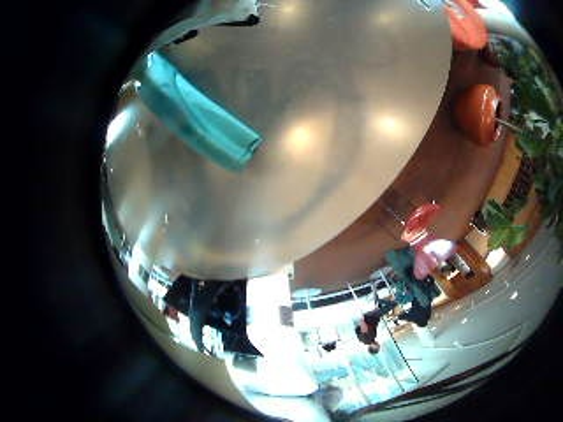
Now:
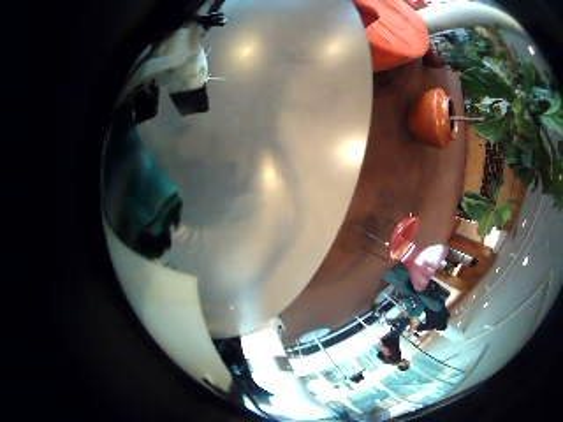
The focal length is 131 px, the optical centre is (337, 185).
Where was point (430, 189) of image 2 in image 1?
[457, 184]
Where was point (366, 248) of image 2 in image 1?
[381, 223]
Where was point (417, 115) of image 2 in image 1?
[465, 105]
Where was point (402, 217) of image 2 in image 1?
[423, 202]
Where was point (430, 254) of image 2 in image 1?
[438, 246]
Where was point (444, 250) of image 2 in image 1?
[452, 248]
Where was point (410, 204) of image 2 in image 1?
[435, 192]
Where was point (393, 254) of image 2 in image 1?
[405, 234]
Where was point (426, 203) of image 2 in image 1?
[449, 197]
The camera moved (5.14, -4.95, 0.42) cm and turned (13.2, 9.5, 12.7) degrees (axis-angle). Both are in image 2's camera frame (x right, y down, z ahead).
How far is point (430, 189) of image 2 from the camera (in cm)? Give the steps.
In image 1: (457, 184)
Lens distortion: too large to triangulate
Estimated depth ≈ 203.0 cm
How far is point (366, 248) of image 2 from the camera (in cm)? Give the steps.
In image 1: (381, 223)
Lens distortion: small
Without the rotation = (381, 223) rotated by (-13.2, -9.5, -12.7) degrees = (372, 247)
Shift in x = 372 − 366 = 6 px, too small to triangulate
Estimated depth ≈ 146.3 cm
